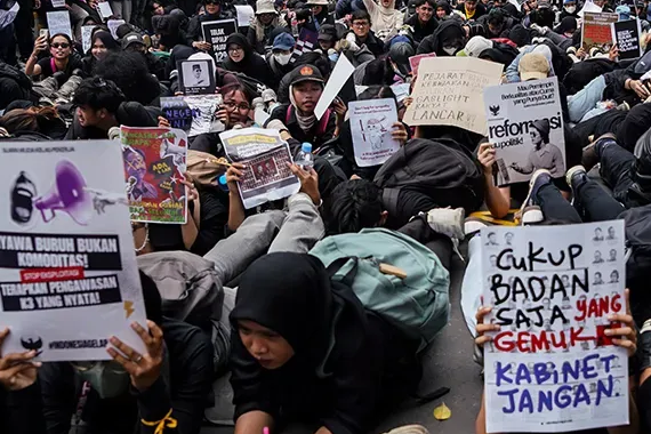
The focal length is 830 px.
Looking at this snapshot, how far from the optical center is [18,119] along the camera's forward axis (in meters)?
6.60

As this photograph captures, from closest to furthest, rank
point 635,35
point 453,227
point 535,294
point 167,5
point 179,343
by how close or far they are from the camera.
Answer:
1. point 535,294
2. point 179,343
3. point 453,227
4. point 635,35
5. point 167,5

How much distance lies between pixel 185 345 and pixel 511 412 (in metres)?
1.37

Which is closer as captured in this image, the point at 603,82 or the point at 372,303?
the point at 372,303

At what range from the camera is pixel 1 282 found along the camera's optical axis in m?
2.92

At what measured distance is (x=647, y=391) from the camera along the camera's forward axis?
119 inches

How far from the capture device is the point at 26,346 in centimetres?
297

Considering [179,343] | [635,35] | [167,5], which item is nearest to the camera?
[179,343]

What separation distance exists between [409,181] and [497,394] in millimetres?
2540

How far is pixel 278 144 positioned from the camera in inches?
211

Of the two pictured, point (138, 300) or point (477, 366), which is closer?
point (138, 300)

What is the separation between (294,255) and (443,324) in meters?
1.00

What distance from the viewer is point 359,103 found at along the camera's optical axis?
5957mm

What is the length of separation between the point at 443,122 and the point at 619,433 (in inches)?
130

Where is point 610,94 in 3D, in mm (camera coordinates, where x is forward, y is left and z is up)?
(7549, -2702, 1167)

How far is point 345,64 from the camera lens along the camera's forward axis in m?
6.32

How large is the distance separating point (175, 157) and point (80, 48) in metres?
7.55

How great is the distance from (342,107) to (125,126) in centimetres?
174

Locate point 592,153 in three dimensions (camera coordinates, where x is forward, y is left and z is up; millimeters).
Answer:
(6413, -2136, 507)

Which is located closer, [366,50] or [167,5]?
[366,50]

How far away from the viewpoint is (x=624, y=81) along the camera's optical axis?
723 centimetres

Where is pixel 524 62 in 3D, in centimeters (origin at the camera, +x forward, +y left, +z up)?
(707, -175, 136)

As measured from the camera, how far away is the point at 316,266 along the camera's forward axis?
129 inches
